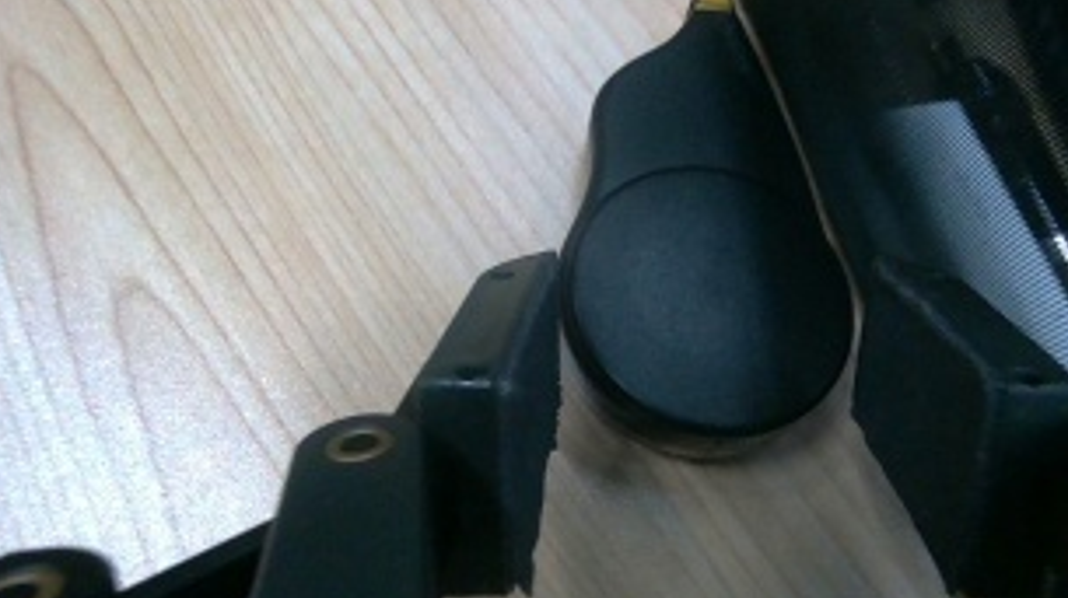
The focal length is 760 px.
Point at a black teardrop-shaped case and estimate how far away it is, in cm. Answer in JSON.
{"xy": [705, 305], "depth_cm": 12.3}
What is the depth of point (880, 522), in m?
0.129
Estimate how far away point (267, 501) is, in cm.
11.4
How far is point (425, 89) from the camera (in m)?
0.149
